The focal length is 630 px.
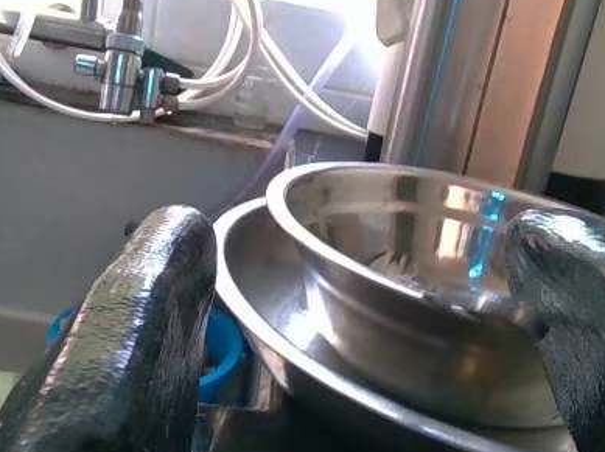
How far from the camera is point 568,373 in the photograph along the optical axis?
0.280 feet

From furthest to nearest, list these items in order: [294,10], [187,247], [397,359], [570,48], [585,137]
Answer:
[294,10], [585,137], [570,48], [397,359], [187,247]

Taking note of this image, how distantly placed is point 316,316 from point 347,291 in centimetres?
3.2

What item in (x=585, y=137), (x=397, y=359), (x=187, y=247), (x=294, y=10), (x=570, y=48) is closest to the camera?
(x=187, y=247)

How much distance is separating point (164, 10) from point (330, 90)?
0.179m

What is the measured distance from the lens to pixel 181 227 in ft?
0.298

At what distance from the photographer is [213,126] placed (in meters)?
0.578

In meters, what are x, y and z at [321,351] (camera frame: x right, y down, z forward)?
(0.006, 0.038, 0.193)

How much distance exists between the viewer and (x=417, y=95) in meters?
0.392

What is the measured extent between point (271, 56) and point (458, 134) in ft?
0.641

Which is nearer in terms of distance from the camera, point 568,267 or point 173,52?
point 568,267

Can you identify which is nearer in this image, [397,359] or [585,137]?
[397,359]

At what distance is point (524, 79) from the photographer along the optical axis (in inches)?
14.84

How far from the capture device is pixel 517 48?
37.1 centimetres

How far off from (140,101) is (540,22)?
260mm

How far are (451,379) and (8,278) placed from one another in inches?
22.24

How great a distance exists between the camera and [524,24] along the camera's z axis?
366mm

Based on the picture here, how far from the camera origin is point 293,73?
1.753 ft

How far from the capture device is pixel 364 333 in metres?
0.174

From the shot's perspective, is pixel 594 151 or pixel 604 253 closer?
pixel 604 253

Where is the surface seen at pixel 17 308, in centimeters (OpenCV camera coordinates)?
(-28.8, 8.3, 63.1)

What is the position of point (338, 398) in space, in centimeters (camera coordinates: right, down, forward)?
(0.9, 4.1, 15.1)

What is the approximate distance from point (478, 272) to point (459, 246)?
0.043ft
